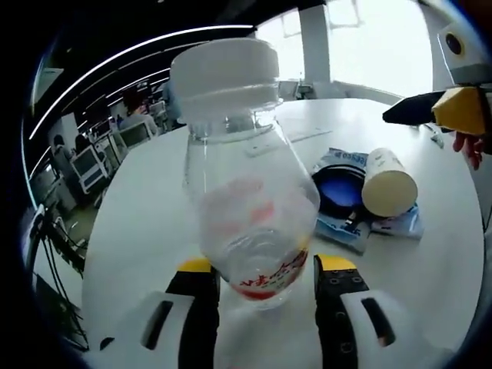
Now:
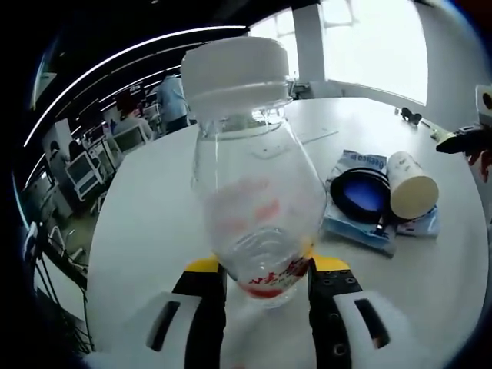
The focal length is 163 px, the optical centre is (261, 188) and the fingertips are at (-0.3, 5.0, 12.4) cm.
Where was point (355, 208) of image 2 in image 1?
[330, 204]
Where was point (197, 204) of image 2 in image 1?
[189, 205]
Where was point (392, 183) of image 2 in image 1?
[366, 178]
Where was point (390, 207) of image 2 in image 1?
[362, 203]
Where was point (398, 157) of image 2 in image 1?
[376, 153]
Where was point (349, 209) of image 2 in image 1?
[324, 205]
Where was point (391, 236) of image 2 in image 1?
[363, 233]
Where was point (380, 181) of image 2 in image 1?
[361, 179]
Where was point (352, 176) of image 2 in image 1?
[332, 172]
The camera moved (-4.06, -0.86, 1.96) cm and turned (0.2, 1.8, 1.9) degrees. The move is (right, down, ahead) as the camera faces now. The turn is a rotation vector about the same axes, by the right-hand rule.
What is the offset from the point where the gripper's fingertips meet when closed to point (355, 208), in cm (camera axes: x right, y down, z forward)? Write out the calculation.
In image 1: (330, 204)
Lens distortion: too large to triangulate
Depth ~ 19.1 cm
Right of the camera ~ 12.5 cm
Down from the camera ~ 2.7 cm
Offset = (right, down, depth) - fingertips = (12.5, 2.7, 19.1) - (-0.3, 5.0, 12.4) = (12.8, -2.3, 6.7) cm
Would closing now pinch that exact spot? no
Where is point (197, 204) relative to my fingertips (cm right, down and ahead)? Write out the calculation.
In image 1: (189, 205)
Lens distortion: too large to triangulate
Depth ~ 25.5 cm
Right of the camera ~ -10.8 cm
Down from the camera ~ 2.7 cm
Offset = (right, down, depth) - fingertips = (-10.8, 2.7, 25.5) - (-0.3, 5.0, 12.4) = (-10.5, -2.3, 13.1) cm
Would closing now pinch that exact spot? no
